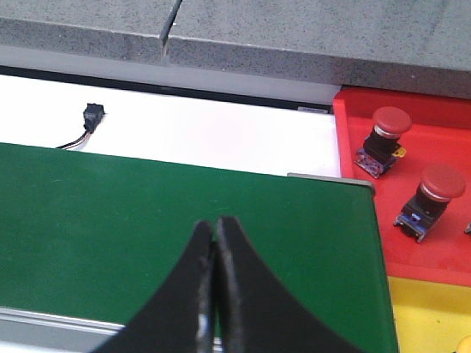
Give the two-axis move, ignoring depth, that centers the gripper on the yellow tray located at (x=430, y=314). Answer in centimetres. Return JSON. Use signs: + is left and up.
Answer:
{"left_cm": -18.4, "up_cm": -20.2}
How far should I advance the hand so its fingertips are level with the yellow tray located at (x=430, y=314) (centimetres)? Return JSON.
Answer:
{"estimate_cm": 19.4}
